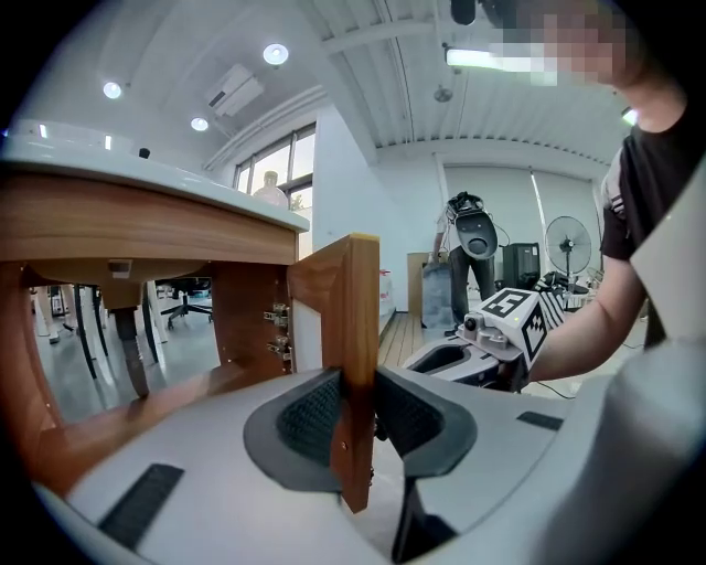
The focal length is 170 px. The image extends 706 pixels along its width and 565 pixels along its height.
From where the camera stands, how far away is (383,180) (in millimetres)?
2554

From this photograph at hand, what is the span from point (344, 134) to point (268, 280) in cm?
388.0

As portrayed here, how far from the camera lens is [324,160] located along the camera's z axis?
2.89 metres

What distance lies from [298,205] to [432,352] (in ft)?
13.40

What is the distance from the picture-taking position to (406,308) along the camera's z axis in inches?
100.30

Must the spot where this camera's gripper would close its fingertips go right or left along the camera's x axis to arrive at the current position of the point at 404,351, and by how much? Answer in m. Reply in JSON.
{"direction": "right", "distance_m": 0.347}

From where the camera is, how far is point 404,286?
2549 mm

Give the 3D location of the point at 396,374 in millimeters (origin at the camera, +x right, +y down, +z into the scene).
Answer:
(26, 56, 96)

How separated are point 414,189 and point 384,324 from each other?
222.0 centimetres

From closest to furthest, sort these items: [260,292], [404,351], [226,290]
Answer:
[260,292]
[226,290]
[404,351]

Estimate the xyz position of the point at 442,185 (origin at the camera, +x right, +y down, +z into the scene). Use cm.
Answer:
(138.2, -157.8, 225.1)

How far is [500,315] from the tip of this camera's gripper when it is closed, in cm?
17.9

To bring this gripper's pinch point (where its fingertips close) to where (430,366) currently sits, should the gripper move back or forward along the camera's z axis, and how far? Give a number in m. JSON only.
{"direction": "forward", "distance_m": 0.082}

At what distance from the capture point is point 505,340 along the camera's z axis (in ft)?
0.47

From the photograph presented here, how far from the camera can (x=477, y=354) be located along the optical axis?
16.1 cm

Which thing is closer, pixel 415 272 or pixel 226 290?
pixel 226 290

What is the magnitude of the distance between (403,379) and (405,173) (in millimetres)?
3126

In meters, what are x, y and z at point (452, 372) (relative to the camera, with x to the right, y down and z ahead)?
(0.102, 0.092, 0.149)

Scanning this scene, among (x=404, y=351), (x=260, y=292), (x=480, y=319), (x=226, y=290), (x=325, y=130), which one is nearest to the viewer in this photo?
(x=480, y=319)

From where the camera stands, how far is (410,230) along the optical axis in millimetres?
2474

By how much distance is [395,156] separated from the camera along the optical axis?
2448 mm

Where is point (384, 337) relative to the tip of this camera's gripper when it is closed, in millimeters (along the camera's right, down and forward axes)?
(250, 415, 1344)

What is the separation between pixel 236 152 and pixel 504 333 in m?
6.86

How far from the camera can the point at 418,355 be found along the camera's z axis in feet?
0.67

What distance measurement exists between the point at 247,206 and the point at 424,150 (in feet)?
10.55

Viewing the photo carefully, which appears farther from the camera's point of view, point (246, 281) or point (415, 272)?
point (415, 272)
